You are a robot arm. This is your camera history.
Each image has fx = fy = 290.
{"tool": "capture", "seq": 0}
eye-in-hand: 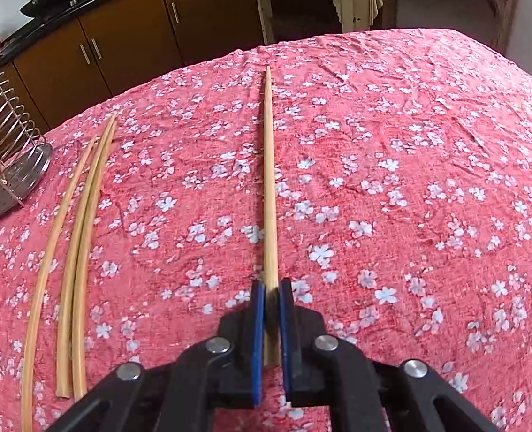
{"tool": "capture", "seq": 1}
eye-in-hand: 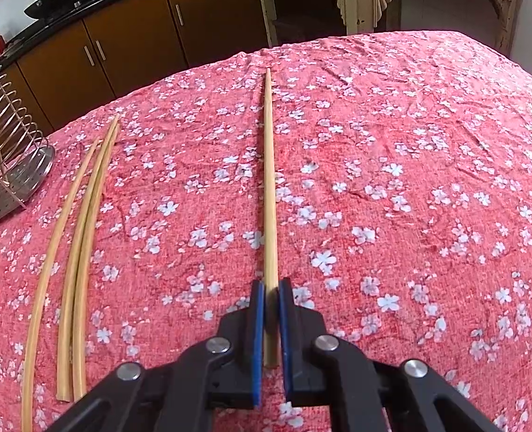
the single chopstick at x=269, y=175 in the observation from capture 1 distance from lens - 173 millimeters
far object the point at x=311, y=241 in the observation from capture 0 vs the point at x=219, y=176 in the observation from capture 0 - the point at x=219, y=176 in the observation from capture 0
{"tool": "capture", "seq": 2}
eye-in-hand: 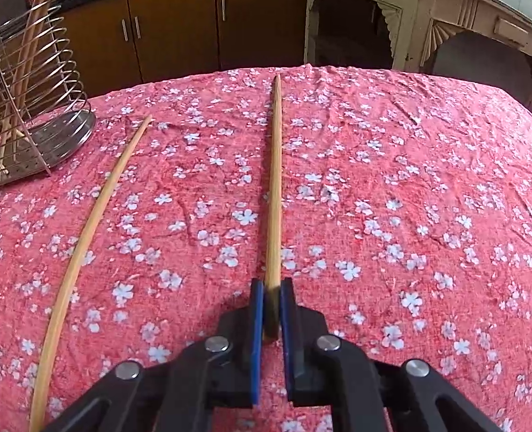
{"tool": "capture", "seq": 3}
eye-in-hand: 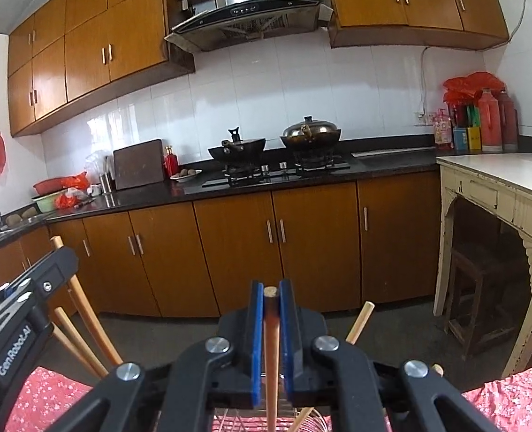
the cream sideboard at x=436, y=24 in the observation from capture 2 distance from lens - 467 millimeters
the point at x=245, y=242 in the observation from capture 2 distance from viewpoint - 148 millimeters
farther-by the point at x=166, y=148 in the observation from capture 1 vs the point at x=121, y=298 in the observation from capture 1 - 75 millimeters
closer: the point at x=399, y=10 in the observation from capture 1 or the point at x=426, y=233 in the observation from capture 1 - the point at x=426, y=233 in the observation from capture 1
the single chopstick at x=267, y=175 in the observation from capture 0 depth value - 173 millimeters
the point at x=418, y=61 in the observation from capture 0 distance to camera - 270 millimeters
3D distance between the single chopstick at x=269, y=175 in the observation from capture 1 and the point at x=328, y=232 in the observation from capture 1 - 52 millimeters
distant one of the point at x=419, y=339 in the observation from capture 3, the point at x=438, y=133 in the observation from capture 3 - the point at x=438, y=133 in the observation from capture 3
